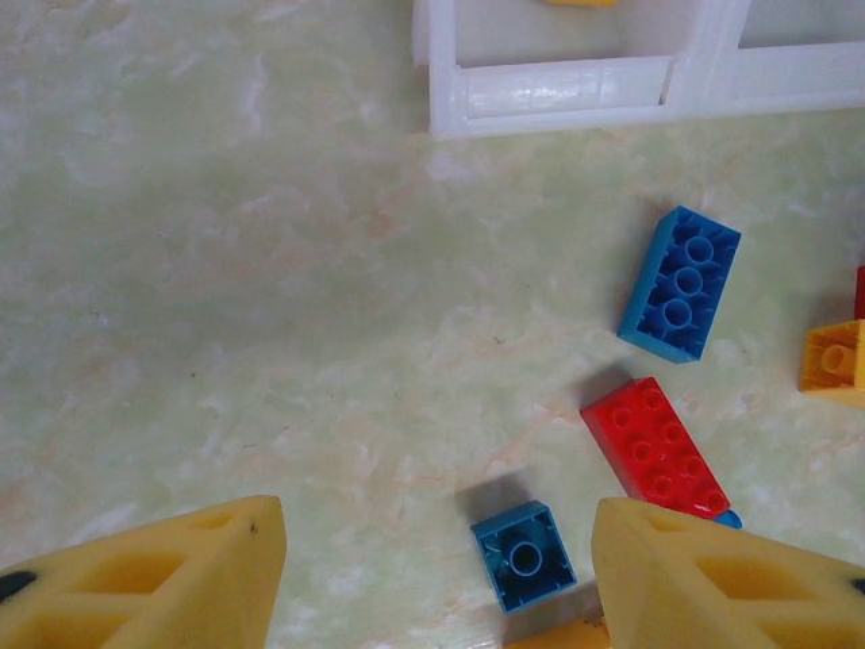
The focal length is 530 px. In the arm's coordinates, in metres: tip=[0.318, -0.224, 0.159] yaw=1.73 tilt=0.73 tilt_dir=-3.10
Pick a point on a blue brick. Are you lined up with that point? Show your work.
Blue brick: pixel (521, 546)
Where the gripper would land, going straight down: (406, 459)
Error right in the image ~ 0.047 m
Error up in the image ~ -0.034 m
Image right, in the arm's axes = (cos(yaw), sin(yaw)) = (cos(1.73), sin(1.73)) = (-0.159, 0.987)
Image up, in the arm's axes = (-sin(yaw), cos(yaw)) = (-0.987, -0.159)
Move = error right * image right + error up * image up = 0.047 * (-0.159, 0.987) + (-0.034) * (-0.987, -0.159) = (0.026, 0.052) m
New position = tip + move = (0.318, -0.224) + (0.026, 0.052) = (0.344, -0.172) m
Distance to move = sqrt(0.026**2 + 0.052**2) = 0.058 m
Lined up (within 0.02 m)? 0.058 >= 0.02, so no
